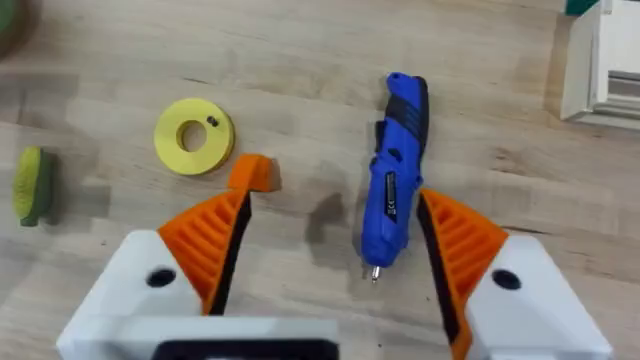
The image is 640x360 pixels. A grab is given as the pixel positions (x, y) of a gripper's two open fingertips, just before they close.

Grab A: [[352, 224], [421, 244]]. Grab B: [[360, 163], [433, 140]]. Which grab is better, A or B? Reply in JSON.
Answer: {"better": "B", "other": "off_balance"}

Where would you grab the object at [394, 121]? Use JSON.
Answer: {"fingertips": [[359, 166], [432, 175]]}

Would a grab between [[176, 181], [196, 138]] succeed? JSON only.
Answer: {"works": true}

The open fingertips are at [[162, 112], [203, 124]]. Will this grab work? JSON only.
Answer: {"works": false, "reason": "finger_hits_object"}

